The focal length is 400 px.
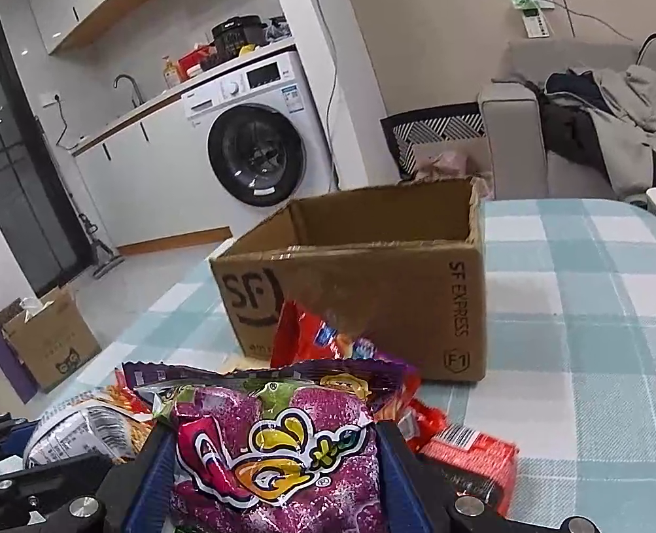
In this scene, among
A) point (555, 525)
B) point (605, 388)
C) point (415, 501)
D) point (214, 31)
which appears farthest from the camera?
point (214, 31)

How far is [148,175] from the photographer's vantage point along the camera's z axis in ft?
8.508

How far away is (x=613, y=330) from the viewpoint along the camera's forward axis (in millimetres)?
293

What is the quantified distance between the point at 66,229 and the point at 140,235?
64.4 centimetres

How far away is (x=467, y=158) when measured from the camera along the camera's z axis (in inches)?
98.41

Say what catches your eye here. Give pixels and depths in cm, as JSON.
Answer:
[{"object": "purple snack bag", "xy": [275, 466], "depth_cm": 9.1}]

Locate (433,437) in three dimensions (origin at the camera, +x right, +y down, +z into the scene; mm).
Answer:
(67, 100, 222)

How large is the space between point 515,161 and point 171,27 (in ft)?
8.471

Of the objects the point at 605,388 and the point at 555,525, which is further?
the point at 605,388

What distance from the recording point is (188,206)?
262.8 centimetres

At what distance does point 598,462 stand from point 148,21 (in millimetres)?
3519

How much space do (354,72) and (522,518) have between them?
7.984ft

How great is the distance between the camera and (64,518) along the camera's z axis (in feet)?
0.178

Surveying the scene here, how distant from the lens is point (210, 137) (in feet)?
6.989

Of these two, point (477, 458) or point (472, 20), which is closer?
point (477, 458)

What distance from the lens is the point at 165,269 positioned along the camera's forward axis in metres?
2.538

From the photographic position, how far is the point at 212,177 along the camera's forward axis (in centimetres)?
243.6

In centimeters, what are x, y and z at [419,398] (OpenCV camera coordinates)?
(7.3, 9.9, 29.2)
